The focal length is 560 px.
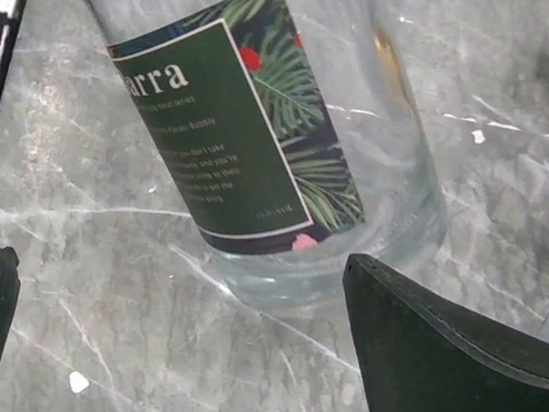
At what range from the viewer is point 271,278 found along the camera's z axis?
0.20 metres

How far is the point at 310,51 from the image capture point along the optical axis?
16.6cm

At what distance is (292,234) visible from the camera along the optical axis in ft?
0.60

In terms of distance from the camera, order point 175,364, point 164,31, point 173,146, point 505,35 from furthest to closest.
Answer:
1. point 505,35
2. point 175,364
3. point 173,146
4. point 164,31

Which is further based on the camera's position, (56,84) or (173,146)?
(56,84)

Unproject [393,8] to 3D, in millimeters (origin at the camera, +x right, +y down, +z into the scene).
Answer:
(64, -110, 320)

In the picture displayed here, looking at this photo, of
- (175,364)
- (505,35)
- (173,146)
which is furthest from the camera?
(505,35)

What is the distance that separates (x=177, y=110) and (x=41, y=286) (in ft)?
0.50

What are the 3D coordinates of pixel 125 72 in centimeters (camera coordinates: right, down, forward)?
(-4.7, -4.2, 17.0)

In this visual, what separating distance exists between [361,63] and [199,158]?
0.06m

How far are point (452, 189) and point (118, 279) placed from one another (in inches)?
7.12

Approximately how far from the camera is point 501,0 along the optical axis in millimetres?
330

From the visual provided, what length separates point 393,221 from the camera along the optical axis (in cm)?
19.7

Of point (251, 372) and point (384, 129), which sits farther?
point (251, 372)

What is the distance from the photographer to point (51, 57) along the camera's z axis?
0.942 feet

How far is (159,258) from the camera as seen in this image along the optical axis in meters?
0.28

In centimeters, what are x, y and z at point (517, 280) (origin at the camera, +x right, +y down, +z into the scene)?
(12.3, 3.9, 30.8)

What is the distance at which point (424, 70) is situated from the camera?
31.7 cm

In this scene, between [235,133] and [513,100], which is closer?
[235,133]

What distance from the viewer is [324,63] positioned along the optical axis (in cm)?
17.0

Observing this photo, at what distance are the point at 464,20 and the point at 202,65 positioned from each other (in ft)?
0.72

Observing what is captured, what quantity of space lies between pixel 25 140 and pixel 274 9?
0.18 m

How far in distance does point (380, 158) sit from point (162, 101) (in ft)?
0.24
